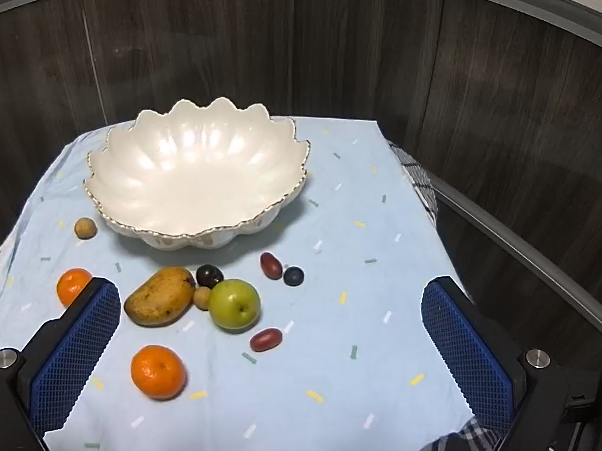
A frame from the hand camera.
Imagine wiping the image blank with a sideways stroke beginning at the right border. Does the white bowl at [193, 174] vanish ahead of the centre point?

No

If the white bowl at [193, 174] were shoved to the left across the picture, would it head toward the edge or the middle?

The edge

